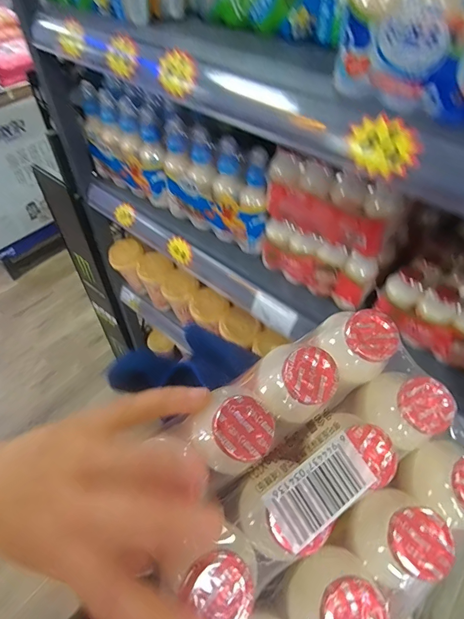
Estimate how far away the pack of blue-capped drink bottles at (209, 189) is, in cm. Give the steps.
Endpoints: (165, 126), (258, 253)
Real size ~ 24.9 cm
Apparent size = sqrt((258 - 165)**2 + (253 - 126)**2) = 157 px
Focal length ~ 360 px
Distance = focal length * real size / apparent size = 360 * 24.9 / 157 = 57.1 cm
